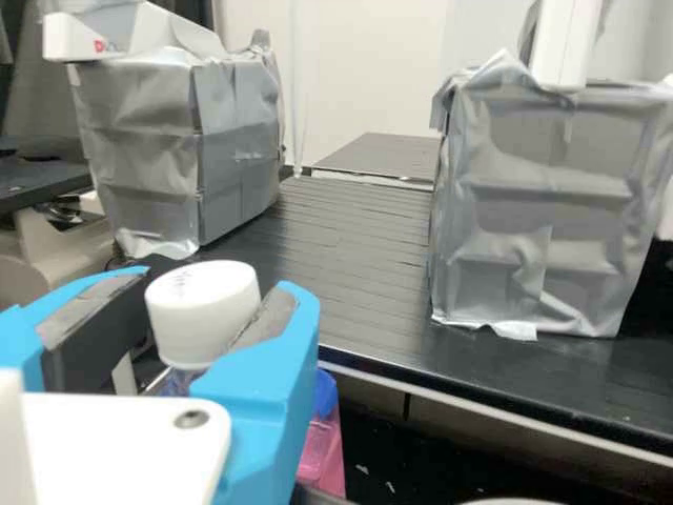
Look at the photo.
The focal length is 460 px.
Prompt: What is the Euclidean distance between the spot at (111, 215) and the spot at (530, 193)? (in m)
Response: Straight line: 0.265 m.

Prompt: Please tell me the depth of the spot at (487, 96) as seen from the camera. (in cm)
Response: Depth: 18.6 cm.

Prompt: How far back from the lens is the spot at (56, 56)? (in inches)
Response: About 10.3 in from the camera.

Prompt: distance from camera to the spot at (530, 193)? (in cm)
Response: Depth: 20.0 cm.

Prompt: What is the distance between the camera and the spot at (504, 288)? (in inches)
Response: It's roughly 8.6 in from the lens.

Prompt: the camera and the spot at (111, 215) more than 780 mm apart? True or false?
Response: False

